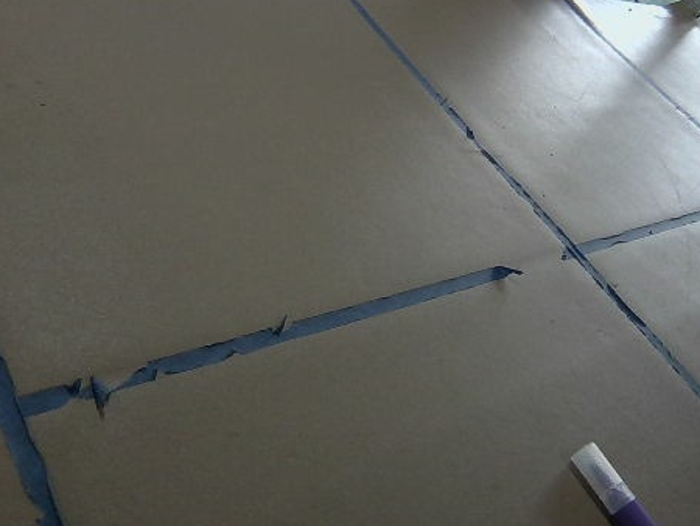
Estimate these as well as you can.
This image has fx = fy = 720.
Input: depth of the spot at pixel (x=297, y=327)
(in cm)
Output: 38.4 cm
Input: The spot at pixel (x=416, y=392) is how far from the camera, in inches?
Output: 15.2 in
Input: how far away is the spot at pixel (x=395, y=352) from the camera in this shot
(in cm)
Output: 39.9 cm
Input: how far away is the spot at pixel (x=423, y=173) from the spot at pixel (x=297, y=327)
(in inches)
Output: 7.8 in
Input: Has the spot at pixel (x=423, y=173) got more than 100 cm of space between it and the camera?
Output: no
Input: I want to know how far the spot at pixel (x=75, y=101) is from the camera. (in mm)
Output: 438 mm
